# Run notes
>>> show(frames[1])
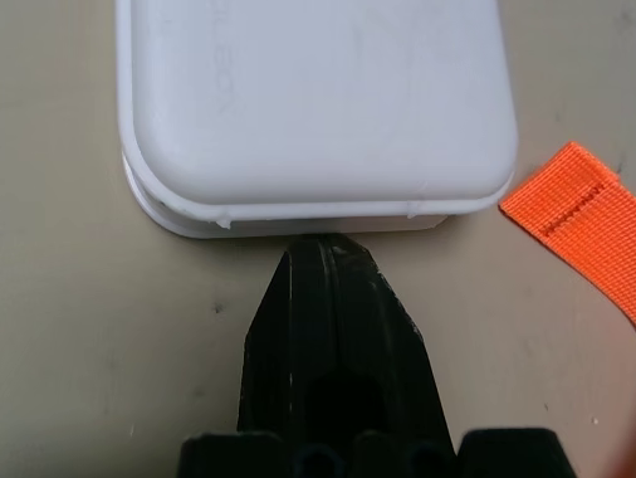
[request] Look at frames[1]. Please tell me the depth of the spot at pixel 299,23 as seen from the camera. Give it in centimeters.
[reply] 9.8 cm
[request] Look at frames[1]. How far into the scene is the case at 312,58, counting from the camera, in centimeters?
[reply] 9.7 cm
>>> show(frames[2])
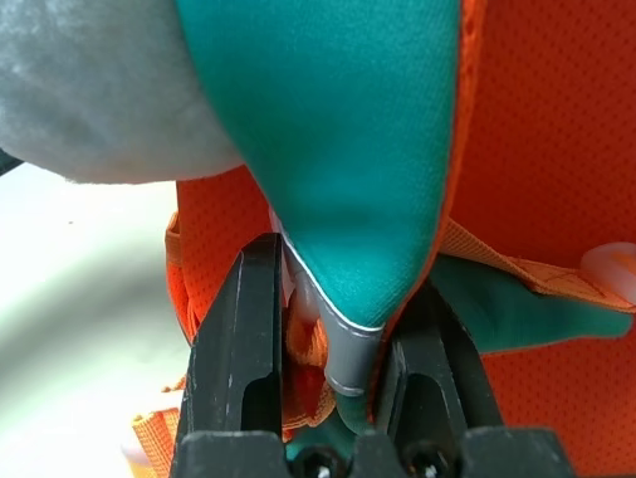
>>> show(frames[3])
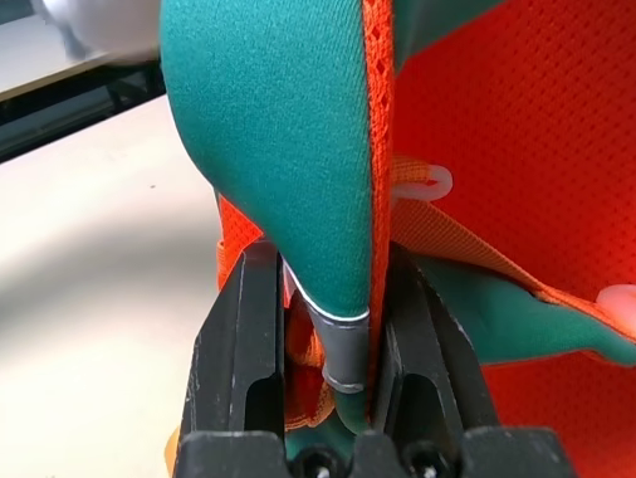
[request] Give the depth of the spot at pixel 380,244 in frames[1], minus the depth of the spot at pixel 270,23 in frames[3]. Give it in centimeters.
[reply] 5.8 cm
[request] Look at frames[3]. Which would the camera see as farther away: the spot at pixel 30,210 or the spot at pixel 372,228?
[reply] The spot at pixel 30,210
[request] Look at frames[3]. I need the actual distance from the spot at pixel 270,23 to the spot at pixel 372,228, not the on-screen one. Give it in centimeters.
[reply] 3.6 cm
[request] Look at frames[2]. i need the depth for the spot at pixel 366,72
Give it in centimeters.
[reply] 6.8 cm
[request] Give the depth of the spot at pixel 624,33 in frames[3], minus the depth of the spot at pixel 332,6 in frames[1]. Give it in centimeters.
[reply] 3.3 cm
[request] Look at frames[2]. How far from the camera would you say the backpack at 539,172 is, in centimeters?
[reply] 13.3 cm
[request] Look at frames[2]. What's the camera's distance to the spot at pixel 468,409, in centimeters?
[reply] 7.7 cm
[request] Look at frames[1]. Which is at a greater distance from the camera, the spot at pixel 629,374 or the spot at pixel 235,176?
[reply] The spot at pixel 629,374
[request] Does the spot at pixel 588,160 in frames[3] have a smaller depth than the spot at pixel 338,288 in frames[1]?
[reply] No
